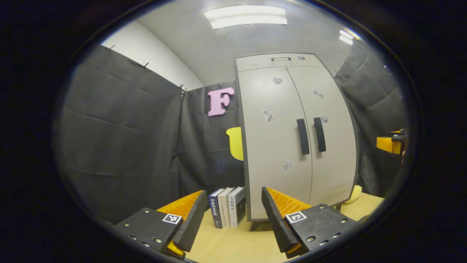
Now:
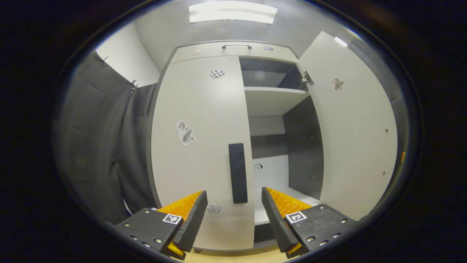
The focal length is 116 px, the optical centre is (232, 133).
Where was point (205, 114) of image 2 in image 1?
[278, 106]
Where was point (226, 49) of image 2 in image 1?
[274, 61]
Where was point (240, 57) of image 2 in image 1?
[286, 67]
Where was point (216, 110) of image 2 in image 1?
[284, 104]
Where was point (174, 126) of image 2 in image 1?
[260, 113]
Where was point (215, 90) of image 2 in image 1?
[280, 92]
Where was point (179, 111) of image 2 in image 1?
[261, 104]
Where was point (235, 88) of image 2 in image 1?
[294, 91]
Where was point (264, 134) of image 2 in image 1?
hidden
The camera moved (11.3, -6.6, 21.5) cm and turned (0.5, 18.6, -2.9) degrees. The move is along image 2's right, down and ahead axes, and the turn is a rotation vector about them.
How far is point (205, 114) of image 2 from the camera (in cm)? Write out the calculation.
In image 1: (278, 106)
Lens distortion: too large to triangulate
Depth ≈ 27.9 cm
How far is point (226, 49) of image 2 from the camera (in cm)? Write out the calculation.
In image 1: (274, 61)
Lens distortion: too large to triangulate
Depth ≈ 35.2 cm
